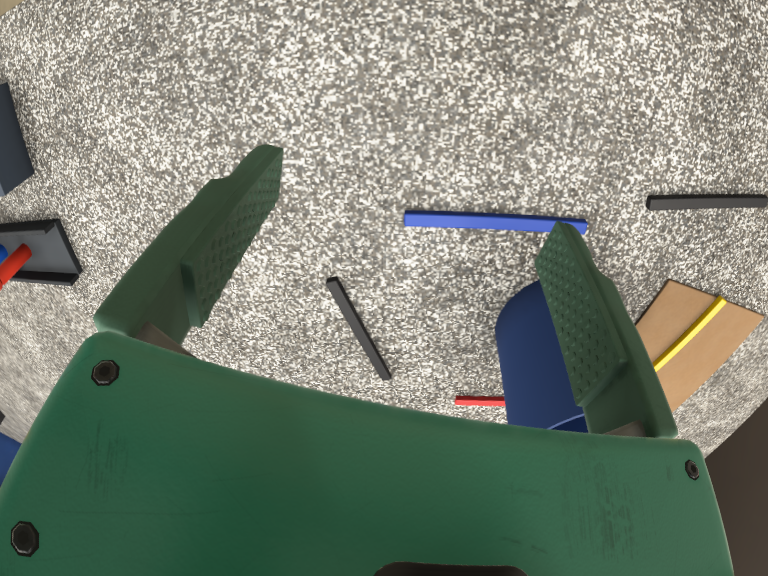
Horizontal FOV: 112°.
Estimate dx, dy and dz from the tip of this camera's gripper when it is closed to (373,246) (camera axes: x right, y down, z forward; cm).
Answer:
(-2.4, -1.2, 25.1)

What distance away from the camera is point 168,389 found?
0.043 meters

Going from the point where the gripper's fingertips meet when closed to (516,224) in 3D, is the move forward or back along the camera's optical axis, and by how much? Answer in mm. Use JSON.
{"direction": "forward", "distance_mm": 208}

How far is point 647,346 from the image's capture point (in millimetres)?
449

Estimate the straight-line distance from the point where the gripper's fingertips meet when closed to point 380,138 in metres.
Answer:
0.203

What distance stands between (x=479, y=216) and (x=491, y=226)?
1.6cm

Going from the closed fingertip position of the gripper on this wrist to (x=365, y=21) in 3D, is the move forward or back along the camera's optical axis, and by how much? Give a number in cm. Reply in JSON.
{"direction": "forward", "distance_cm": 11.2}

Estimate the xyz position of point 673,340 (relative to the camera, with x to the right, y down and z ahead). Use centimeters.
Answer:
(40.2, 7.3, 43.8)

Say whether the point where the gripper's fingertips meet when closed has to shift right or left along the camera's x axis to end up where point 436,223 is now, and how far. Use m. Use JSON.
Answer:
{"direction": "right", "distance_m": 0.036}

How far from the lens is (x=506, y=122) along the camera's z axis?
29.9 cm

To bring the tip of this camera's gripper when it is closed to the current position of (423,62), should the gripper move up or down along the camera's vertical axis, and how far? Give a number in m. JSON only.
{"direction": "up", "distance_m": 0.148}

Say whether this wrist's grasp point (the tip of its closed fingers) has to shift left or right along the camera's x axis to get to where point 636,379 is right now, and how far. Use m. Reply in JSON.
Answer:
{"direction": "right", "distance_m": 0.050}

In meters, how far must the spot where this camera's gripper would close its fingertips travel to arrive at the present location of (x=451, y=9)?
0.211

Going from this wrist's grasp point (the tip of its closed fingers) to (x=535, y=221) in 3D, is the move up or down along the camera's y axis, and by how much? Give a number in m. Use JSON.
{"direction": "up", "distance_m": 0.032}

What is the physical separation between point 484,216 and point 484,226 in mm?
10

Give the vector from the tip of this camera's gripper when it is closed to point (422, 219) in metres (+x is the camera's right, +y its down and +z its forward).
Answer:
(0.022, -0.033, 0.214)

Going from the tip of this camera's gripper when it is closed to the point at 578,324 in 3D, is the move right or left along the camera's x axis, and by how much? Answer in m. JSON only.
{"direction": "right", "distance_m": 0.047}

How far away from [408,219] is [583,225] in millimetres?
171

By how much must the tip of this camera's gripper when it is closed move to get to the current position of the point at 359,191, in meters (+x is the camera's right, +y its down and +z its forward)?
(-0.036, -0.059, 0.212)

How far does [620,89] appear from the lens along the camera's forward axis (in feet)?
0.861
